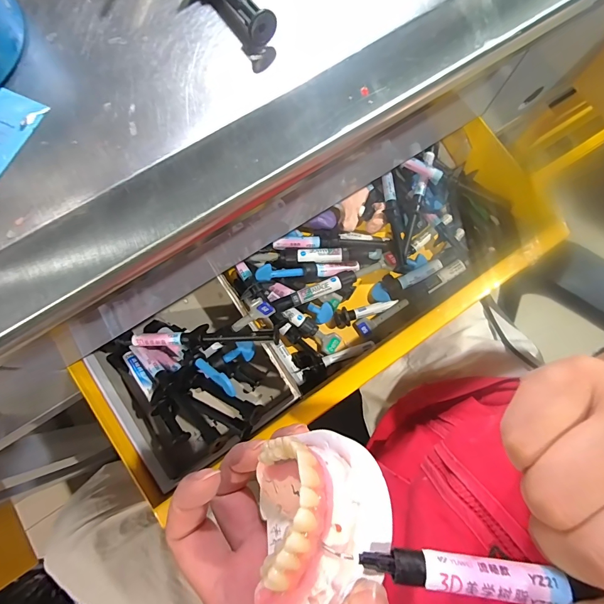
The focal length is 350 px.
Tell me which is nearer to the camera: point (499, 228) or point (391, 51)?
point (391, 51)

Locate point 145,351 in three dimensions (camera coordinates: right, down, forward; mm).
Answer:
(-128, 41, 290)

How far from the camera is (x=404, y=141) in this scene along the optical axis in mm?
355

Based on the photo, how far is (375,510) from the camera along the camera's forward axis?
0.133 meters

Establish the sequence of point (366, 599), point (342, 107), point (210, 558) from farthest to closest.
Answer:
point (342, 107) → point (210, 558) → point (366, 599)

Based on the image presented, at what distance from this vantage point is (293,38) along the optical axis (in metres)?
0.185

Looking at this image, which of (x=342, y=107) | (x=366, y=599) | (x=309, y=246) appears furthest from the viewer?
(x=309, y=246)

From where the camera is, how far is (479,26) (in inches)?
7.36

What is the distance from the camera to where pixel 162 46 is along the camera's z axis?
17.7 cm

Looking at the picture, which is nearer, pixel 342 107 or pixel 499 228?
pixel 342 107

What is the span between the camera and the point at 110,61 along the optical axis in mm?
173

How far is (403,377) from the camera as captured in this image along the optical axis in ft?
1.340

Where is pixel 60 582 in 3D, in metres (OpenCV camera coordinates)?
(-0.272, 0.316, 0.399)

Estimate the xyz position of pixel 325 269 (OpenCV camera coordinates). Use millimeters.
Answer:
(22, -30, 324)

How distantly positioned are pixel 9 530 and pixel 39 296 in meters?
0.616

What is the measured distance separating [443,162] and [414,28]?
0.653ft

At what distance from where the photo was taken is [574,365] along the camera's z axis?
125 millimetres

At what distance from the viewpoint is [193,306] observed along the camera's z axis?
330mm

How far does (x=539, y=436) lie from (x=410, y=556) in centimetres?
5.6

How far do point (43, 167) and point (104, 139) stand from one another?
30mm

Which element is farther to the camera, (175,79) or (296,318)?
(296,318)

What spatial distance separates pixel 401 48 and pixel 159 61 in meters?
0.121
